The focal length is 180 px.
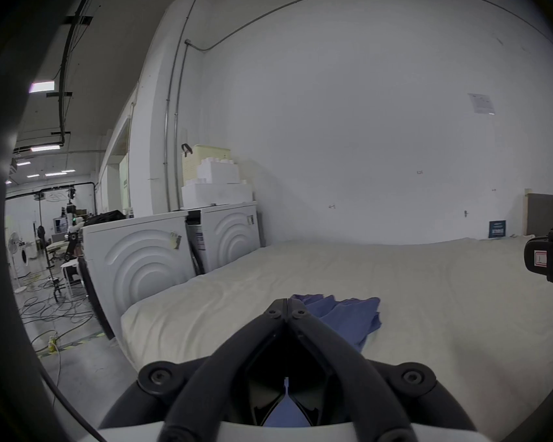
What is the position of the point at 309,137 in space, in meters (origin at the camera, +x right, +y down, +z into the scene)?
(0.246, -0.636, 1.301)

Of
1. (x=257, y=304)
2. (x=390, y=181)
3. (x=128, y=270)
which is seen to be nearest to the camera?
(x=257, y=304)

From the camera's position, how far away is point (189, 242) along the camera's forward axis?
38.10 inches

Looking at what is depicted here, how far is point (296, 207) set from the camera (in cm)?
144.7

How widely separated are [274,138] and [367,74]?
0.931 meters

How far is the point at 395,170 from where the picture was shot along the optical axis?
3.343 ft

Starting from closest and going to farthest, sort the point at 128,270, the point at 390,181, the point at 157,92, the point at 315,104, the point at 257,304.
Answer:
the point at 257,304 < the point at 128,270 < the point at 390,181 < the point at 315,104 < the point at 157,92

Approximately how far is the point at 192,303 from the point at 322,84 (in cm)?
162.7

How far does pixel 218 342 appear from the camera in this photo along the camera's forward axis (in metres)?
0.393

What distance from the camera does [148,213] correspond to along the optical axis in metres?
1.568

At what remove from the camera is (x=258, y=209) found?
1.648m

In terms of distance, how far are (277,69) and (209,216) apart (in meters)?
1.453

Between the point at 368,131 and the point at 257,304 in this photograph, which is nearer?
the point at 257,304

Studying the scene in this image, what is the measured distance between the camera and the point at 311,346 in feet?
0.206

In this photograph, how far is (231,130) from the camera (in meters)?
1.697

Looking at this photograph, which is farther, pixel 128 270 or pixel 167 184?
pixel 167 184

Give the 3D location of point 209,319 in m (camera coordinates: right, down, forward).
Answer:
(-0.210, 0.301, 0.492)

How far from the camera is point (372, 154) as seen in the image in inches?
42.69

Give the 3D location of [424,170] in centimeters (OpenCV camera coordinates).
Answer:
(95.6, -33.4, 90.8)

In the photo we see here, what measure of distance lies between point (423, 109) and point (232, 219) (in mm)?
1546

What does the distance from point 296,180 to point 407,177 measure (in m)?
0.822

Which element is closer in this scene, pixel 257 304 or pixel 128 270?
pixel 257 304

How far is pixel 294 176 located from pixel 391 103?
935 millimetres
